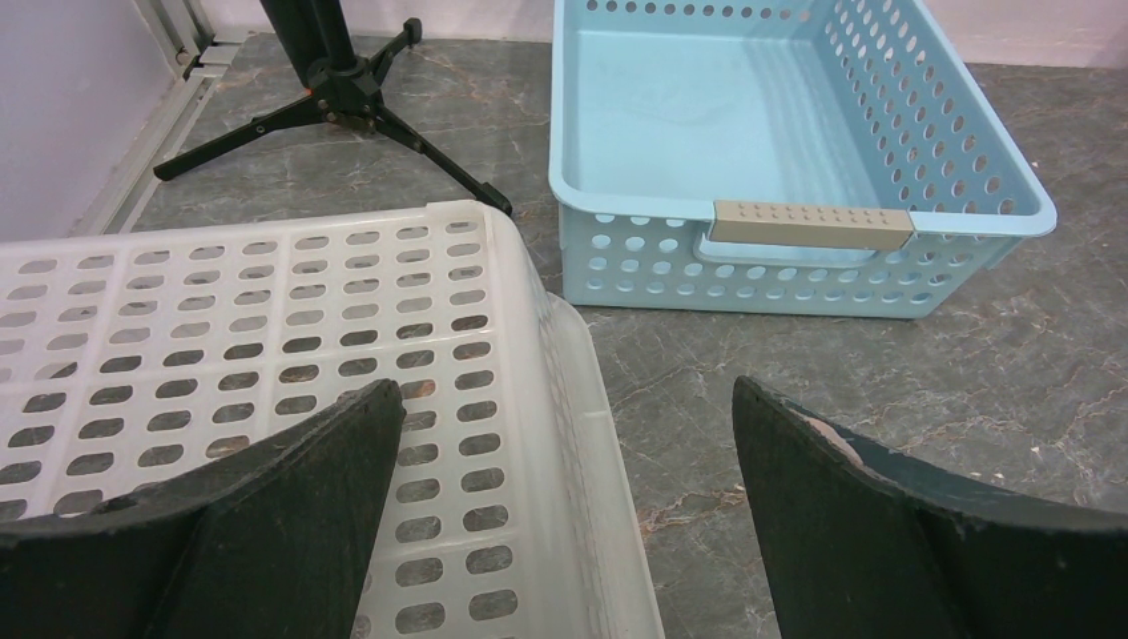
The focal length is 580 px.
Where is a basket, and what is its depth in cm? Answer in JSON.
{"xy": [793, 176], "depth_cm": 35.9}
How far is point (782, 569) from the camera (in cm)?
11.5
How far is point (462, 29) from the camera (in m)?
0.455
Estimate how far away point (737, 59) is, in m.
0.429
